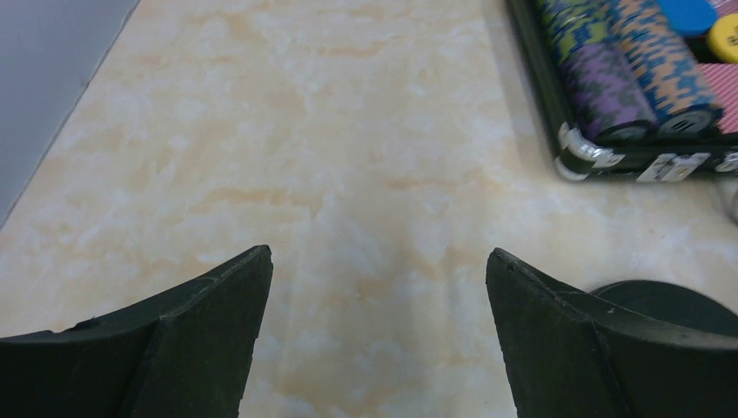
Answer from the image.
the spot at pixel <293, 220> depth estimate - 9 inches.
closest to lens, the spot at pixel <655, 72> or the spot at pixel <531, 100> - The spot at pixel <655, 72>.
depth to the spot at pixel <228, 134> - 10 inches.
